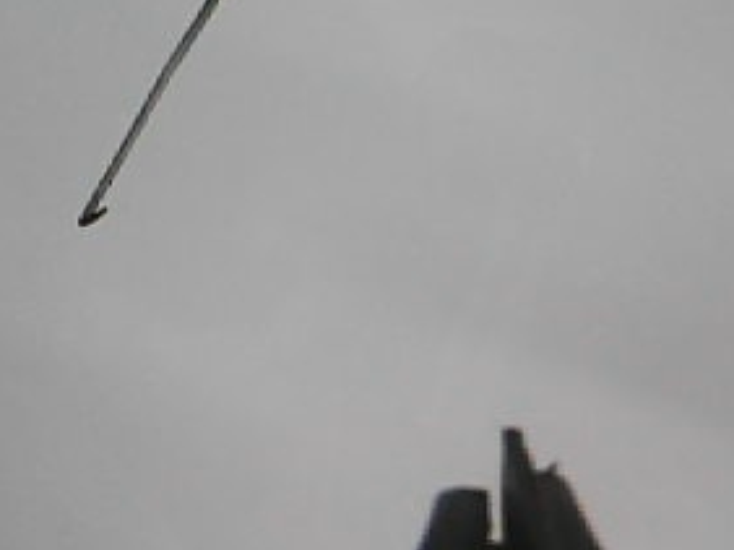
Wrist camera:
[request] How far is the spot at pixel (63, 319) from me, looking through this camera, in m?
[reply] 0.428 meters
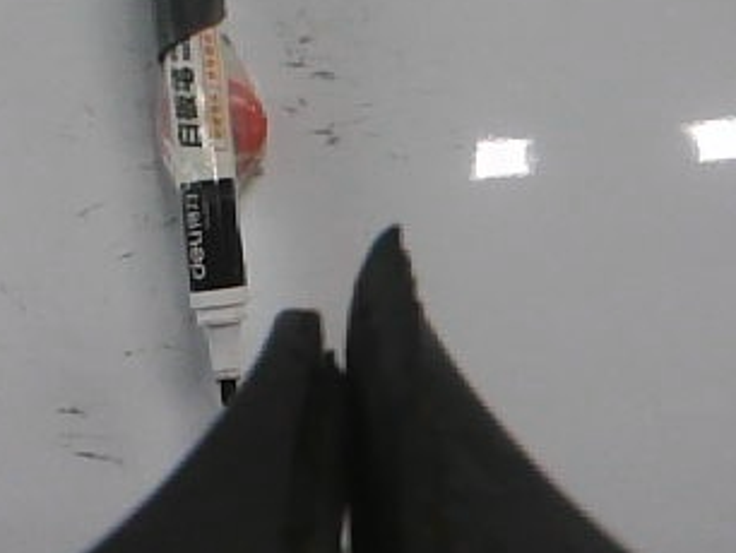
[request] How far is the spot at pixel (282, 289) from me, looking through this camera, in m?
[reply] 0.330 meters
